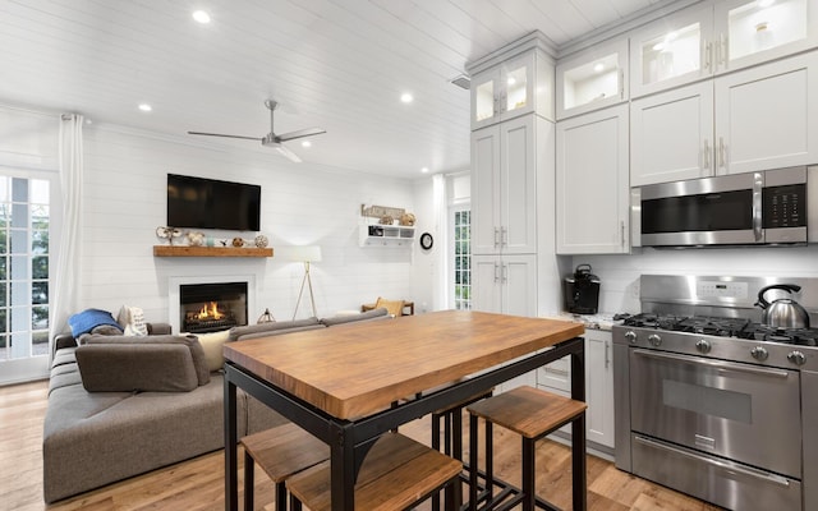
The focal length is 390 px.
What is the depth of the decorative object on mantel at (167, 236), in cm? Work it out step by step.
Edges: (155, 234), (181, 234)
Physical size ≈ 32.7 cm
Apparent size = 181 - 155 = 26 px
Distance from the camera = focal length × physical size / apparent size = 390 × 32.7 / 26 = 490.5 cm
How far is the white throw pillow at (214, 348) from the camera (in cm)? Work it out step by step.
Edges: (213, 332), (213, 372)
Physical size ≈ 31.6 cm
Apparent size = 372 - 332 = 40 px
Distance from the camera = focal length × physical size / apparent size = 390 × 31.6 / 40 = 308.1 cm
